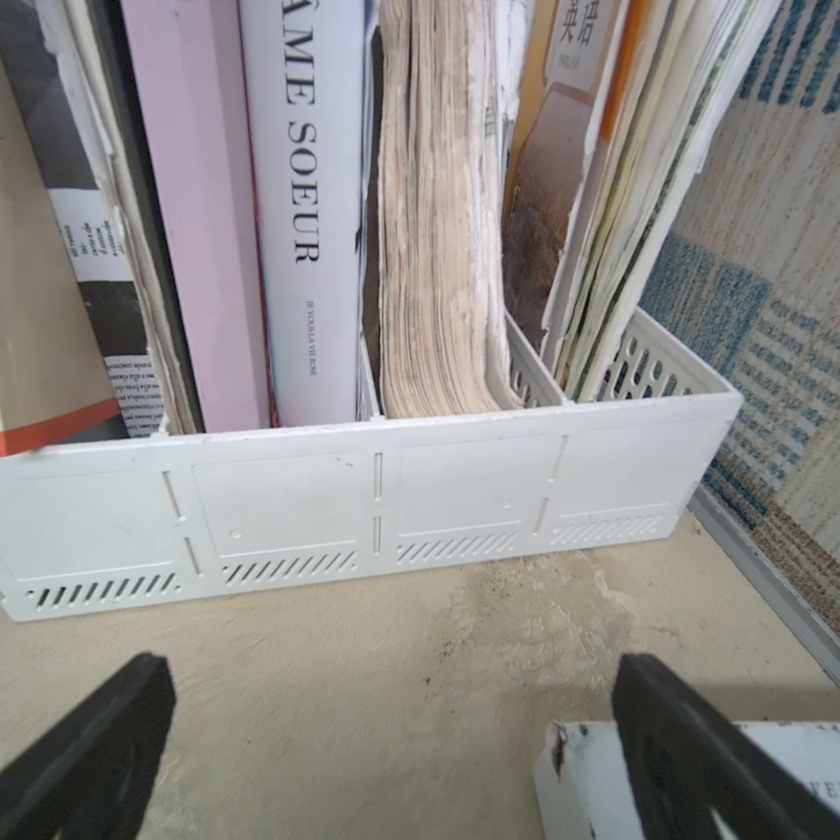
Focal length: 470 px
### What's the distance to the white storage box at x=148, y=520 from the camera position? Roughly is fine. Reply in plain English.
The distance from the camera to the white storage box at x=148, y=520 is 7 inches.

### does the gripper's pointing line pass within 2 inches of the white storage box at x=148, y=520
No

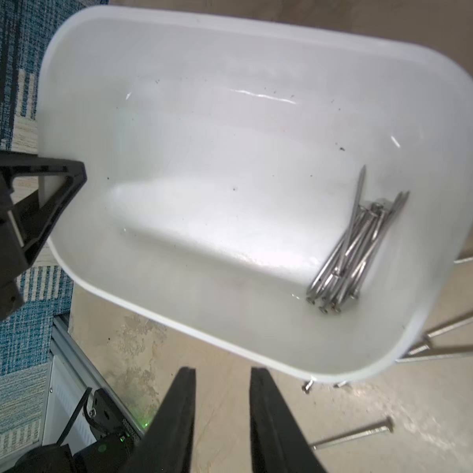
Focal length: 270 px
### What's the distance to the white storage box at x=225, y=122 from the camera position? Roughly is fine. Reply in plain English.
The distance from the camera to the white storage box at x=225, y=122 is 8 inches.

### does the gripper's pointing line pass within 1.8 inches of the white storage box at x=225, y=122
No

